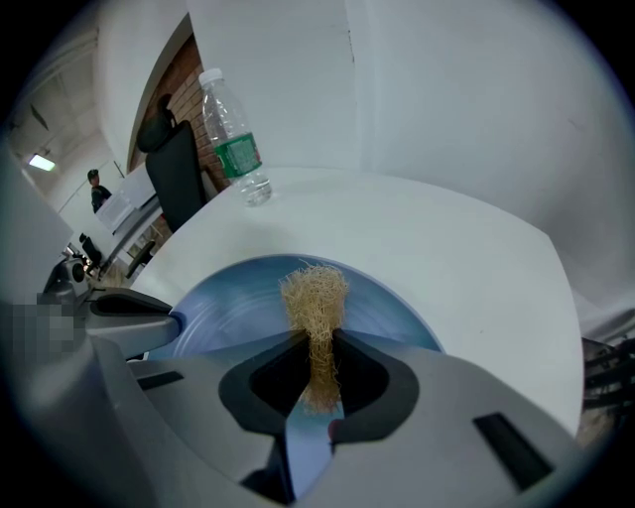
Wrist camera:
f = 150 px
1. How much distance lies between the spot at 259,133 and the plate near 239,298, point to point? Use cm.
41.6
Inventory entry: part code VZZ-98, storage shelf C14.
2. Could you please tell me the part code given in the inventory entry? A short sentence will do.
The part code is VZZ-98.
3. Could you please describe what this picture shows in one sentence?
A robotic gripper holds a bundle of tan, straw-like fibres over a blue plate on a white table, with a bottle nearby and an office-like room in the background.
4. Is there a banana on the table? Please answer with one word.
No
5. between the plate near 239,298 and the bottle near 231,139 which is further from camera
bottle
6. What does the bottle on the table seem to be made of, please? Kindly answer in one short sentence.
It seems to be made of clear plastic.
